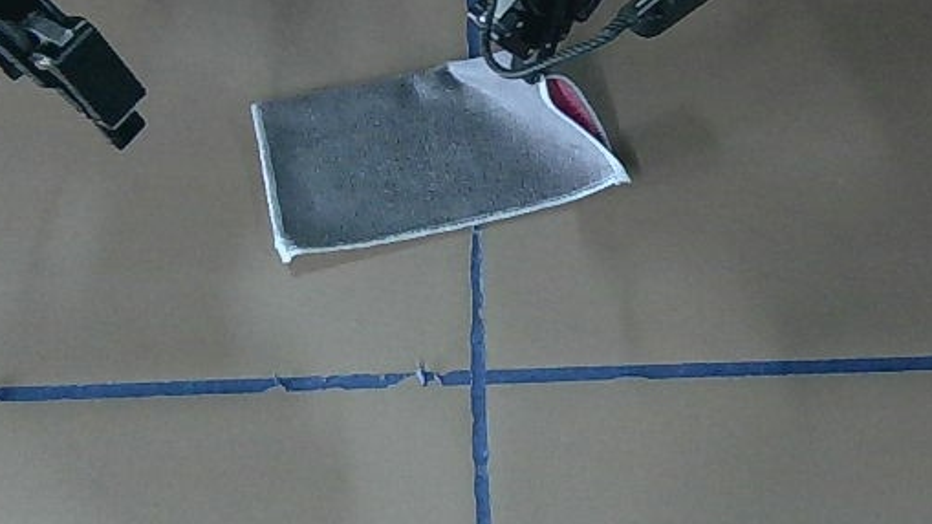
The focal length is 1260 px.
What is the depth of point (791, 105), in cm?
92.8
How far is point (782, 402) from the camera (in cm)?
83.7
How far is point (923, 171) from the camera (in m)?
0.91
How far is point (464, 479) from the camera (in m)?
0.81
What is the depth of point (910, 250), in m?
0.88
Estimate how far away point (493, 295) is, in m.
0.85
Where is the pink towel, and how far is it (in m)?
(455, 143), 0.889 m
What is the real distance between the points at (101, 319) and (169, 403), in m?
0.08
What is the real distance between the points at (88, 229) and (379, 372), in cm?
22.6
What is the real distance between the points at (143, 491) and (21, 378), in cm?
11.4
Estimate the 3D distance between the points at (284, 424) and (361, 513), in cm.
7.9
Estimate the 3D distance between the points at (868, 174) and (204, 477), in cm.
50.1
